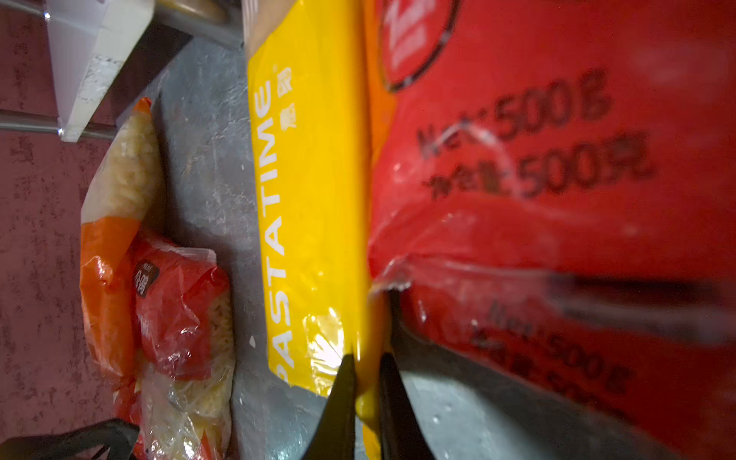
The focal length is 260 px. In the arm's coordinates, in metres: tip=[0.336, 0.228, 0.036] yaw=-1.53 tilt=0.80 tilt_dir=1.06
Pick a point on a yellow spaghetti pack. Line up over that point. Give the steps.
Yellow spaghetti pack: at (308, 102)
Spot straight below the gripper: (394, 345)
Error right in the picture ≈ -0.017 m
Error up in the picture ≈ 0.091 m
Picture right, in the arm's axes = (cos(yaw), sin(yaw)) = (cos(-1.53), sin(-1.53)) = (0.041, -0.999)
Picture up, in the arm's axes = (-sin(yaw), cos(yaw)) = (0.999, 0.041)
Move = error right × picture right + error up × picture up = -0.017 × (0.041, -0.999) + 0.091 × (0.999, 0.041) = (0.090, 0.021) m
Target = tip + move = (0.336, 0.228) + (0.090, 0.021) = (0.426, 0.249) m
Length of the move = √(0.090² + 0.021²) = 0.092 m
Lined up before moving (within 0.02 m)? 0.092 ≥ 0.02, so no
